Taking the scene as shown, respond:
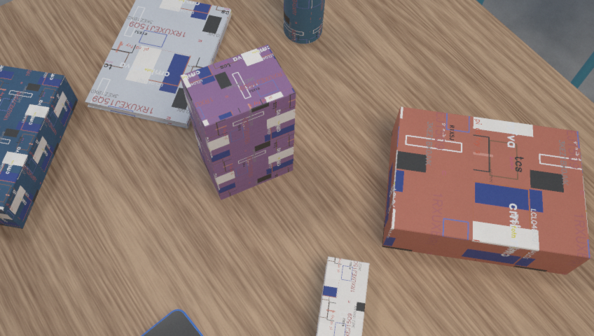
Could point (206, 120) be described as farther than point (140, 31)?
No

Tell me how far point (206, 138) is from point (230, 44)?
26.5 centimetres

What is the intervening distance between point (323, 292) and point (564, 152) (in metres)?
0.312

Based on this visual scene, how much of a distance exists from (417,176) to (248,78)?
0.212 metres

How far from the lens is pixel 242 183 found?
2.105ft

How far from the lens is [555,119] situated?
0.717 metres

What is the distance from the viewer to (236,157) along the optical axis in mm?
585

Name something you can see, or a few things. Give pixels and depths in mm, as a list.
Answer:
- box (486, 192): 602 mm
- book (158, 59): 732 mm

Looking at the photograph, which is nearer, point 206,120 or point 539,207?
point 206,120

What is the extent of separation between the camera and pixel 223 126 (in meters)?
0.525

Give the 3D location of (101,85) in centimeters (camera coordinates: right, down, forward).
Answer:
(-24.6, -10.5, 71.1)

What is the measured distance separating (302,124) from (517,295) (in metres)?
0.315

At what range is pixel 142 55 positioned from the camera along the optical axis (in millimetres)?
734

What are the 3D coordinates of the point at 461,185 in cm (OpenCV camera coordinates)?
(17.7, 1.8, 60.5)

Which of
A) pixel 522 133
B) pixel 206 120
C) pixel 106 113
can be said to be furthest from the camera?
pixel 106 113

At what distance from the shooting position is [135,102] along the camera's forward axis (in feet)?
2.297

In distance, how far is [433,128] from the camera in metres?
0.638

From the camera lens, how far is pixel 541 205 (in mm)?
596
